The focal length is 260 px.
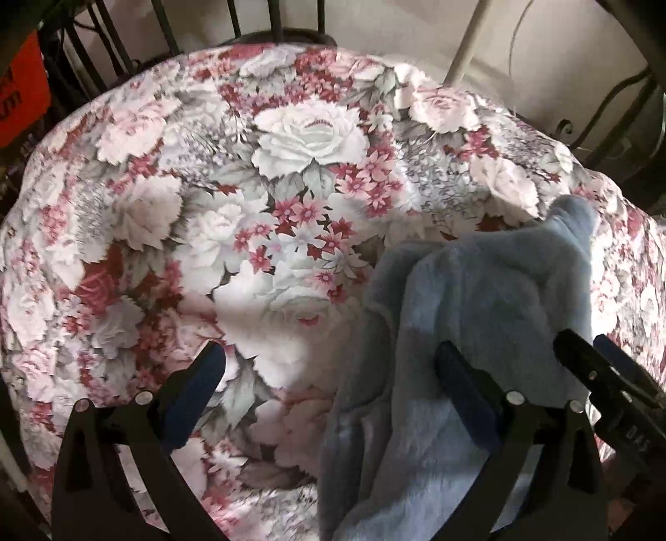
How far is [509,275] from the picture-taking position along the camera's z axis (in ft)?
0.369

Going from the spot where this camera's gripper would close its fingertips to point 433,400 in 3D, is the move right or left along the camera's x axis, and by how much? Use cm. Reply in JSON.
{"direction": "right", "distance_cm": 5.1}

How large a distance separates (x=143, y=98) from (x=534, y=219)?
44.6cm

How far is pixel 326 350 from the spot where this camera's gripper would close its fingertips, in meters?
0.041

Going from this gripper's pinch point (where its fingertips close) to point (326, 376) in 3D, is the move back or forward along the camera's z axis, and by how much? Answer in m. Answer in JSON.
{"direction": "forward", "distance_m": 0.034}

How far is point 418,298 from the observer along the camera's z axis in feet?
0.408

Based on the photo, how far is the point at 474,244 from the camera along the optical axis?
11.9 cm

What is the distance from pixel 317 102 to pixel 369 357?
0.220m

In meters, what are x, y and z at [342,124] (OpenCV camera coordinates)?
(0.012, -0.133, 0.201)

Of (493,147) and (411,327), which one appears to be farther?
(493,147)

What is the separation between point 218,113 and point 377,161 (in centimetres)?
15.7

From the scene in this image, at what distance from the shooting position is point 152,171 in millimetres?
182

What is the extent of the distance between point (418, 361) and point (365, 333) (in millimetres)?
38

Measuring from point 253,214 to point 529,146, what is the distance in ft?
0.989

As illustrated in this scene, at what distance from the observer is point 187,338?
6.39 inches

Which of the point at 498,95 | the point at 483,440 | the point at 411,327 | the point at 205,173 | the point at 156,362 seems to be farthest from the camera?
the point at 498,95

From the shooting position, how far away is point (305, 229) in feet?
0.604

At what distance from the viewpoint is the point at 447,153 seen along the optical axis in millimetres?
195

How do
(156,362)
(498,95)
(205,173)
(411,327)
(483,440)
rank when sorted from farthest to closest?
1. (498,95)
2. (205,173)
3. (156,362)
4. (411,327)
5. (483,440)

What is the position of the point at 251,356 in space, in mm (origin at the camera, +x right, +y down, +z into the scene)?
(-53, 57, 163)

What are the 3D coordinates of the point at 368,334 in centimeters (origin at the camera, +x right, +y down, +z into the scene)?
(2.2, 3.5, 14.3)

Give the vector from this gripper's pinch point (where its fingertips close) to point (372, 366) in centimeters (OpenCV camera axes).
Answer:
(2.4, 1.7, 0.5)

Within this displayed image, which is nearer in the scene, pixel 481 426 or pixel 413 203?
pixel 481 426

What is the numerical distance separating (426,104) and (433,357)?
23.6 cm

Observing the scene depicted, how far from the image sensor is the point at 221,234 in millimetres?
178

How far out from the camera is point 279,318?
16.9 cm

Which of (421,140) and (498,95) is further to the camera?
(498,95)
